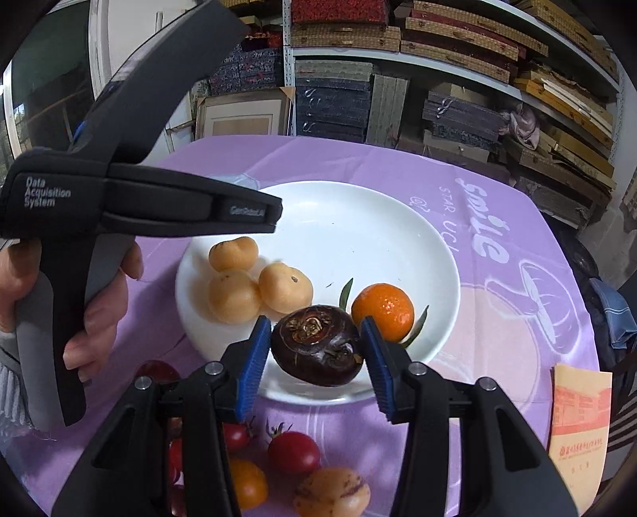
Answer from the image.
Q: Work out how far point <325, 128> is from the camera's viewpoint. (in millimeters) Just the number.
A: 1184
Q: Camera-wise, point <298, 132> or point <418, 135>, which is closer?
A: point <418, 135>
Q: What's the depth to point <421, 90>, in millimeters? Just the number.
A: 928
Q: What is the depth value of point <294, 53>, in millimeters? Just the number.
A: 911
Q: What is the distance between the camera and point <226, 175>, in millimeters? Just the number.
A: 417
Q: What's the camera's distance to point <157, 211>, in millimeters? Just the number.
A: 61
